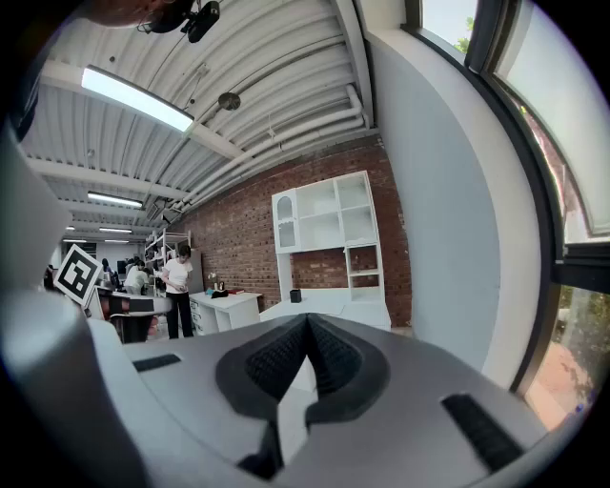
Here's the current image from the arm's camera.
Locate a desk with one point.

[330, 303]

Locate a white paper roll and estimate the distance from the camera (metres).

No white paper roll in view, so I can't say.

